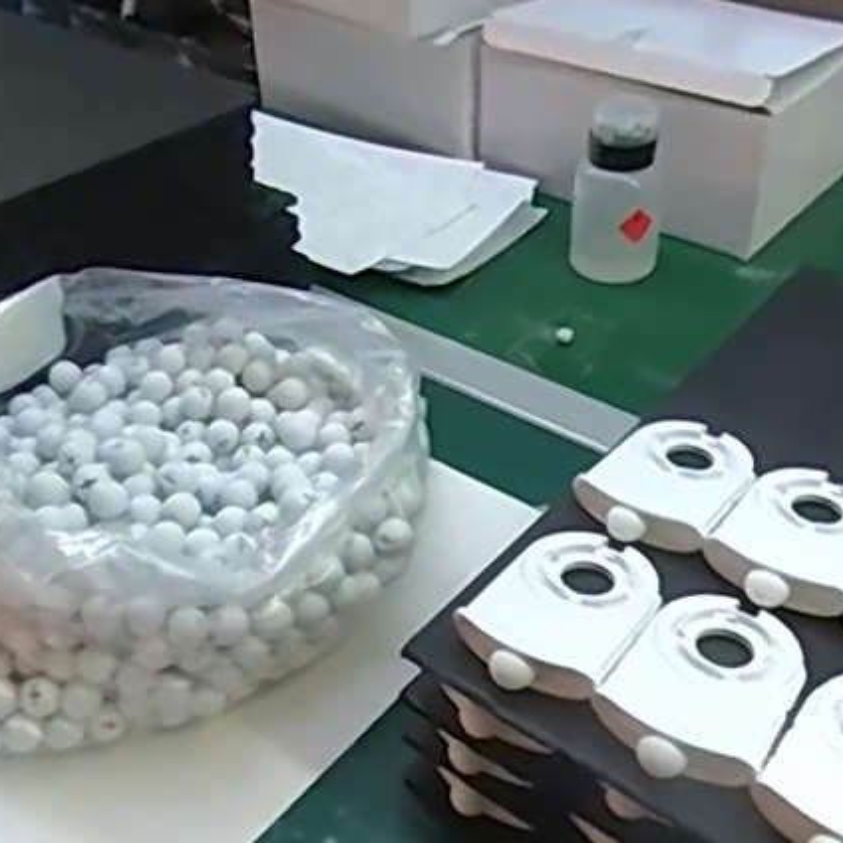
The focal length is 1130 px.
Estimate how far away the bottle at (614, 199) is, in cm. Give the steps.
Endpoints: (624, 93), (611, 284)
Actual size ≈ 13.3 cm
Size in pixels = sqrt((624 - 611)^2 + (284 - 93)^2) = 191 px
Distance = focal length * actual size / size in pixels = 1130 * 13.3 / 191 = 78.7 cm
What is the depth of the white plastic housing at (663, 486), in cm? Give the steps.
Endpoints: (706, 425), (615, 539)
Actual size ≈ 6.2 cm
Size in pixels = sqrt((706 - 615)^2 + (539 - 425)^2) = 146 px
Distance = focal length * actual size / size in pixels = 1130 * 6.2 / 146 = 48.0 cm
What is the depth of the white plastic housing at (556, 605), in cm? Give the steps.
Endpoints: (493, 681), (640, 551)
Actual size ≈ 7.4 cm
Size in pixels = sqrt((640 - 493)^2 + (681 - 551)^2) = 196 px
Distance = focal length * actual size / size in pixels = 1130 * 7.4 / 196 = 42.7 cm
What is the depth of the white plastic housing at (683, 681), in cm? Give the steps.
Endpoints: (773, 614), (645, 772)
Actual size ≈ 7.2 cm
Size in pixels = sqrt((773 - 645)^2 + (772 - 614)^2) = 203 px
Distance = focal length * actual size / size in pixels = 1130 * 7.2 / 203 = 40.1 cm
